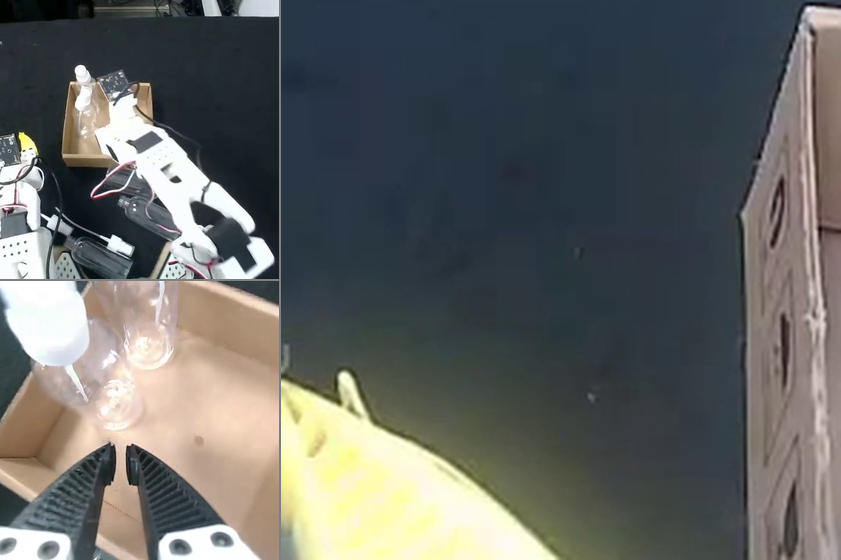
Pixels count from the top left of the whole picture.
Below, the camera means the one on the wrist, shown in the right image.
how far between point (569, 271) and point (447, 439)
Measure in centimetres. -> About 5.2 centimetres.
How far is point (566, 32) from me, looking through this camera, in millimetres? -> About 343 millimetres.
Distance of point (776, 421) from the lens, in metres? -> About 0.236 metres.
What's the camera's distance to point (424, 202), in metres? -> About 0.300 metres.
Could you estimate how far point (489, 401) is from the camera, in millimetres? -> About 266 millimetres.
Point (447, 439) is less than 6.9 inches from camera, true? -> No.
